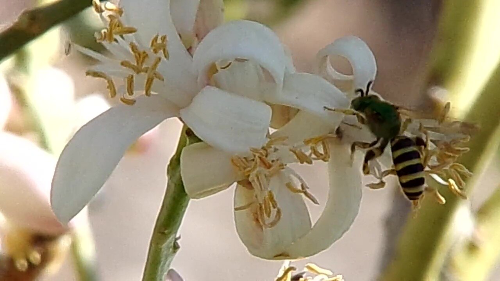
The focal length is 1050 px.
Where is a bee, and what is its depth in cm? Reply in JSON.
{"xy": [393, 135], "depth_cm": 9.0}
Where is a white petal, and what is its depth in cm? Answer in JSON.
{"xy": [101, 152], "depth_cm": 8.7}
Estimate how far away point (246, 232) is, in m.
0.09
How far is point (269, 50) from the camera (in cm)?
8.6
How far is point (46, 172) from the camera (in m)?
0.12
